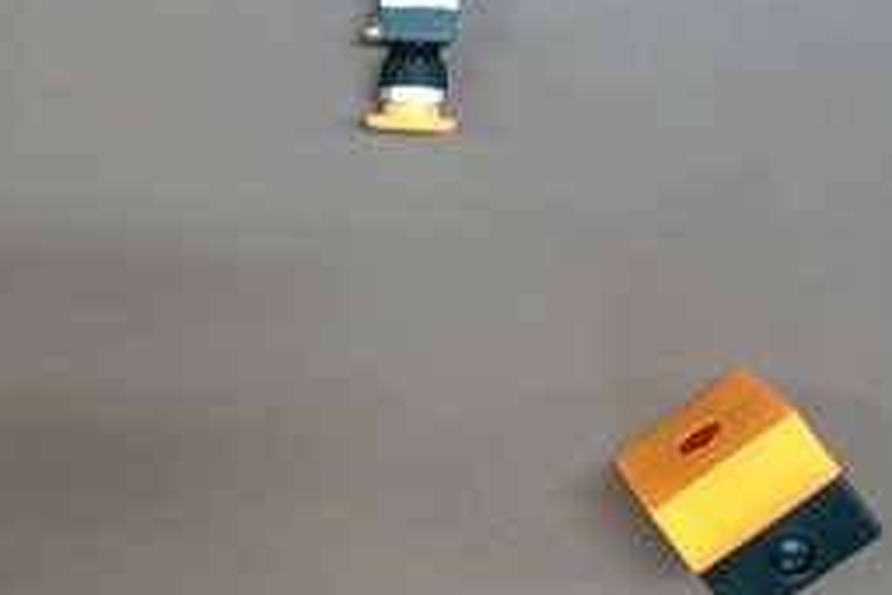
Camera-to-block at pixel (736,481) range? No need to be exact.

54 cm

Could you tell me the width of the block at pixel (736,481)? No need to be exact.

7 cm

